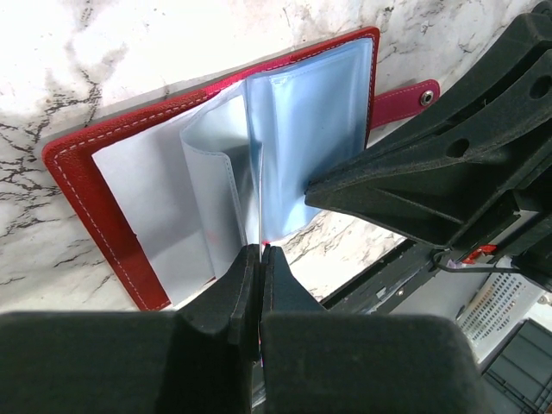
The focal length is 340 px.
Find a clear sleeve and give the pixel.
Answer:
(216, 172)

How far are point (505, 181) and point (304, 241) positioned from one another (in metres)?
0.129

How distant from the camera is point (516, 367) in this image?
2.197m

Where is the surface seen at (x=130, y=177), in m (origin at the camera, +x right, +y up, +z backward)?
(-0.056, 0.013, -0.127)

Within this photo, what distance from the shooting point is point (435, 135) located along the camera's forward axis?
0.150 m

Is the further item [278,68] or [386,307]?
[386,307]

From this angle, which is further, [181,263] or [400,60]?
[400,60]

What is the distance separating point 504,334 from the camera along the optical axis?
0.877m

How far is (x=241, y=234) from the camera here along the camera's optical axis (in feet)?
0.492

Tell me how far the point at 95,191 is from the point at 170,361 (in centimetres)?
10.7

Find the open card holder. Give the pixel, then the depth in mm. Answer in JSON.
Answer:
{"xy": [86, 185], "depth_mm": 119}

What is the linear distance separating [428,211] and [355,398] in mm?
167

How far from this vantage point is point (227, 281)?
99 millimetres

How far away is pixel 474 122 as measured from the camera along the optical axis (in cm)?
13.3

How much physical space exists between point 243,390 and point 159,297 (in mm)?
115

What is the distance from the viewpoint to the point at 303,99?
0.500 ft

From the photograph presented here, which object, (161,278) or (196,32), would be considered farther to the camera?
(161,278)

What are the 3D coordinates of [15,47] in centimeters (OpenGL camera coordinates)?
(-7.2, 4.5, -9.1)

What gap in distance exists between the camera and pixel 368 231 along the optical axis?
0.970 feet
